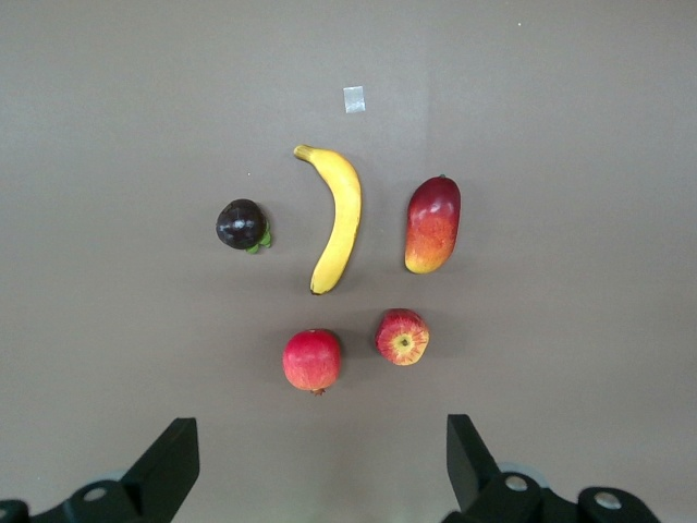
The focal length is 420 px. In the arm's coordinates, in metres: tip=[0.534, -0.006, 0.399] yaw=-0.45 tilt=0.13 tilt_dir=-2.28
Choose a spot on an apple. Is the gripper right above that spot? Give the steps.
Apple: at (403, 335)
Spot straight below the gripper: (354, 247)
Gap right in the image ≈ 0.061 m
Gap up in the image ≈ -0.103 m
Image right, in the arm's axes = (cos(yaw), sin(yaw)) = (cos(-0.45), sin(-0.45)) = (0.900, -0.435)
Image up, in the arm's axes = (-sin(yaw), cos(yaw)) = (0.435, 0.900)
Move = gap right × image right + gap up × image up = 0.061 × (0.900, -0.435) + (-0.103) × (0.435, 0.900) = (0.010, -0.119) m
Goal = tip + move = (0.534, -0.006) + (0.010, -0.119) = (0.544, -0.125) m
Length of the move = √(0.010² + (-0.119)²) = 0.119 m
Lined up (within 0.02 m)? 0.119 ≥ 0.02, so no
